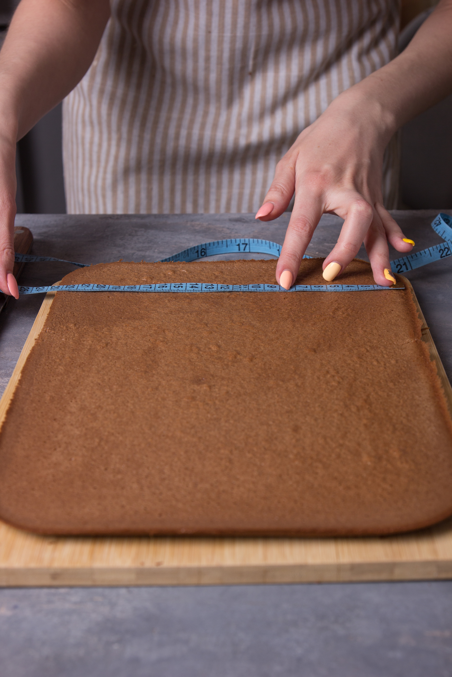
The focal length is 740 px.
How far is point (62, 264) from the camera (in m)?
0.558
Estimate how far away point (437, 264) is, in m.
0.551
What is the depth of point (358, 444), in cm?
38.4
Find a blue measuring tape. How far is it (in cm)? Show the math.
Pixel: (203, 288)
Edge pixels: (19, 288), (404, 288)
Size in the image = 404 - 19 = 385 px
Actual size ≈ 26.0 cm
Depth = focal length · actual size / size in the image = 740 · 26.0 / 385 = 50.0 cm
